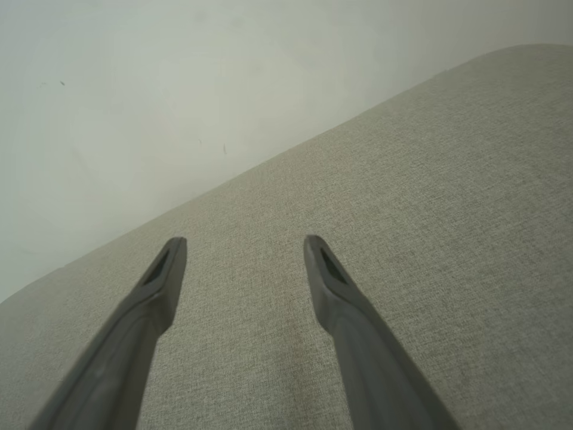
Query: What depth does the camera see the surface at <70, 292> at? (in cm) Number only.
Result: 35.2
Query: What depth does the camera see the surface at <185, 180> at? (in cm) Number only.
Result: 57.9
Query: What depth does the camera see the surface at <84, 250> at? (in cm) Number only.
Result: 64.5
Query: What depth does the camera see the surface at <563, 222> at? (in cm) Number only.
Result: 17.5
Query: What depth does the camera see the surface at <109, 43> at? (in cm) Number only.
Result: 43.0
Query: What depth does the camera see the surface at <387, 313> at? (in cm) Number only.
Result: 17.7
